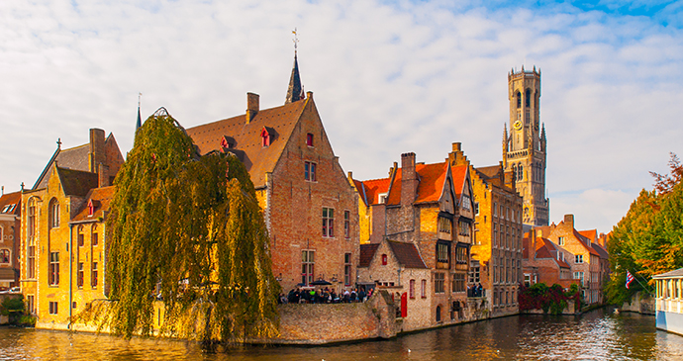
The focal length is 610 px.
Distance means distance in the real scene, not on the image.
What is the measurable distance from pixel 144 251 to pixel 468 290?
95.5ft

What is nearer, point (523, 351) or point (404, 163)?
point (523, 351)

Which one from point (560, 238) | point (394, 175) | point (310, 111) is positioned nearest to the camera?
point (310, 111)

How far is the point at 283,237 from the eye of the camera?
35.7 metres

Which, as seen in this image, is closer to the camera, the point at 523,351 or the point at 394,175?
the point at 523,351

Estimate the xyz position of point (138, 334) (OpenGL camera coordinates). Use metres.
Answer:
(-11.29, -8.57, -34.12)

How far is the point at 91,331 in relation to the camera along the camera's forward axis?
37.0 metres

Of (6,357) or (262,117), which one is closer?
(6,357)

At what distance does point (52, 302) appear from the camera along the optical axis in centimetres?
4041

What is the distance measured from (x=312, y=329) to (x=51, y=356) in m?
12.1

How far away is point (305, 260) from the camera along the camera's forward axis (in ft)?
122

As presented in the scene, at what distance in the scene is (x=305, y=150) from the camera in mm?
38000

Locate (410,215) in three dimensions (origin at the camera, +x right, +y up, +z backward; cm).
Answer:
(474, -239, -4238)

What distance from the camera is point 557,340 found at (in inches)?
1359

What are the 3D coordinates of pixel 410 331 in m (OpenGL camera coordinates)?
(4.12, -9.07, -36.81)

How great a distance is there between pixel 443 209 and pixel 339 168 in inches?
307

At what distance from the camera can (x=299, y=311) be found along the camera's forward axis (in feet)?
101

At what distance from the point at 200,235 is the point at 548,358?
1678cm

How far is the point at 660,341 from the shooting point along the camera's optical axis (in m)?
33.6

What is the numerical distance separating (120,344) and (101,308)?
3.96 metres

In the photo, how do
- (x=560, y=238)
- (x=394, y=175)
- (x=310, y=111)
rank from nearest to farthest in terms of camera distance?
(x=310, y=111), (x=394, y=175), (x=560, y=238)

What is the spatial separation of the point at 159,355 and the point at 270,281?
6.06 m

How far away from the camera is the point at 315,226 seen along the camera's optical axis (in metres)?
38.1
